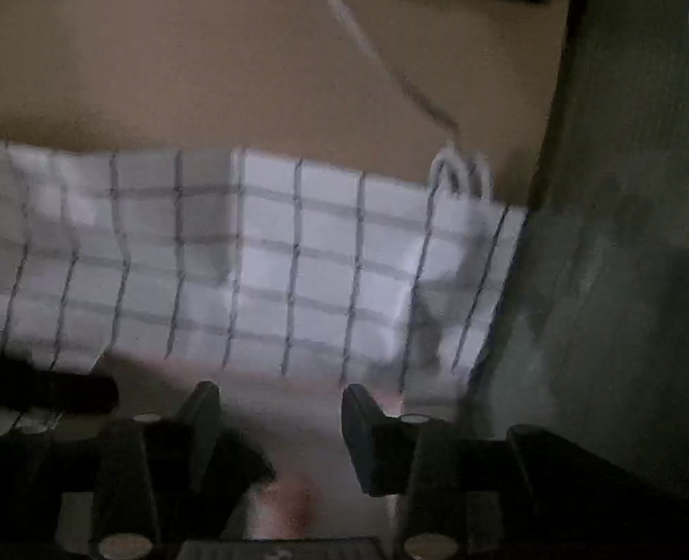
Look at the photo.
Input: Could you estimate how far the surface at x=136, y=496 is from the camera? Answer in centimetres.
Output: 6.4cm
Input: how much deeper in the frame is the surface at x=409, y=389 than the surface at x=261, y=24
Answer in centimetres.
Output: 8.2cm
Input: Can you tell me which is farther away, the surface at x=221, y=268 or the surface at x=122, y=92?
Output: the surface at x=221, y=268
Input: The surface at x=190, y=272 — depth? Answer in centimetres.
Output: 37.3cm
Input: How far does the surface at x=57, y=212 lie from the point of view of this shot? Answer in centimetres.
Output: 33.7cm
